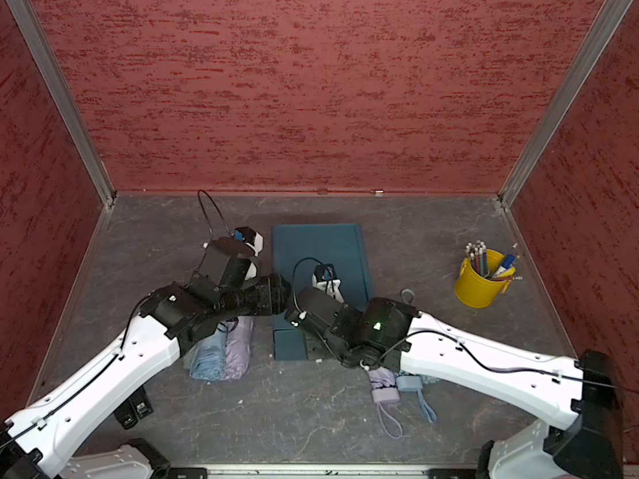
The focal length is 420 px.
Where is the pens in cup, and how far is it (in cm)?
(477, 251), 89.4 cm
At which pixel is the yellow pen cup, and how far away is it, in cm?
(472, 289), 94.9 cm
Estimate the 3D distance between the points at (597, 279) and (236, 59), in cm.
93.5
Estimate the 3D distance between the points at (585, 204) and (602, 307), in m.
0.233
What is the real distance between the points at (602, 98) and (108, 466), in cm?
115.3
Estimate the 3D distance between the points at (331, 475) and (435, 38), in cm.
91.7
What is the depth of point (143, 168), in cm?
120.3
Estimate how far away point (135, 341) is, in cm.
49.3
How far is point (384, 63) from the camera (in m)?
0.947
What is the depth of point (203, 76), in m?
0.978
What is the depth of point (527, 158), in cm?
114.2
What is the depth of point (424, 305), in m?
0.998
